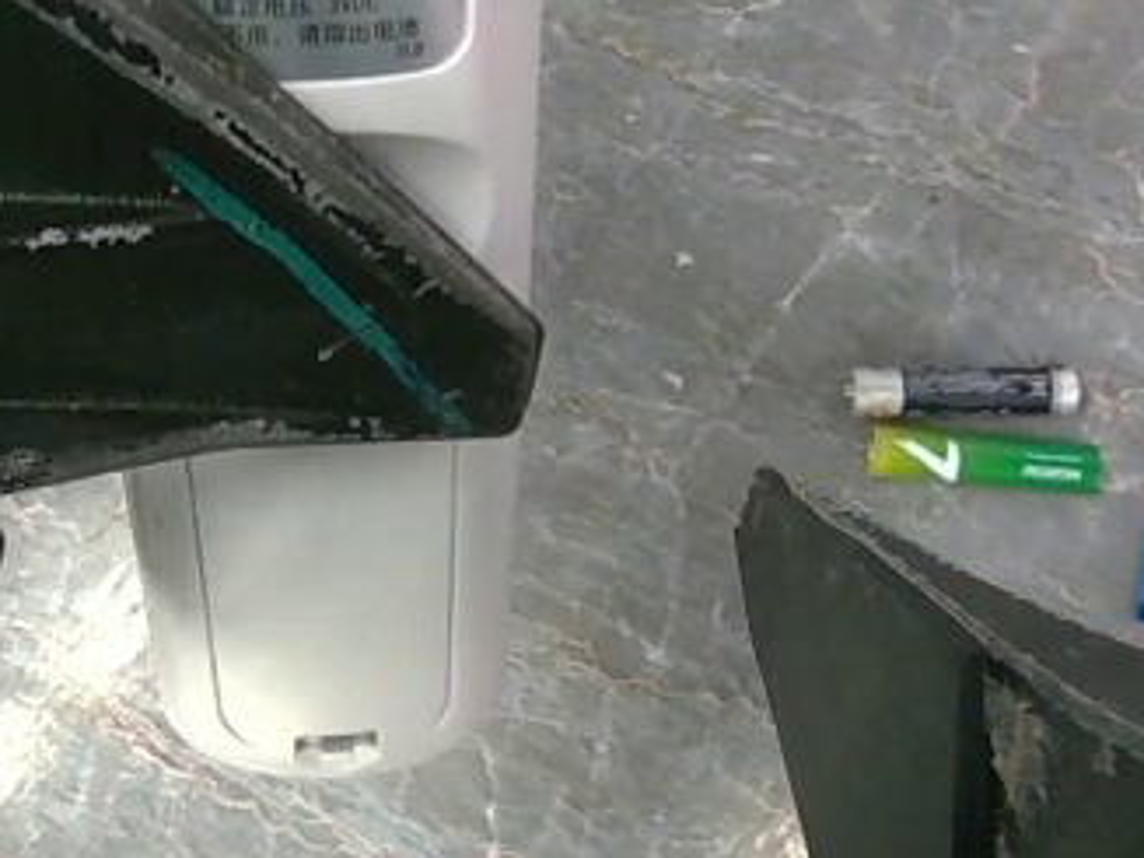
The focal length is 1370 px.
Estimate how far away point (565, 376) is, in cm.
29.4
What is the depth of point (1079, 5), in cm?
28.6
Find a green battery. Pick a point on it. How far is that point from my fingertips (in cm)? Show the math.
Where the fingertips would meet: pixel (361, 503), depth ≈ 14.9 cm
Green battery: pixel (904, 453), depth ≈ 26.8 cm
Ahead = object depth - fingertip depth = 26.8 - 14.9 = 11.9 cm
Right of the fingertips ≈ 10.5 cm
Down from the fingertips ≈ 0.5 cm
Distance = sqrt(ahead^2 + right^2 + down^2) = sqrt(11.9^2 + 10.5^2 + 0.5^2) = 15.9 cm
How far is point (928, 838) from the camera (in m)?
0.100
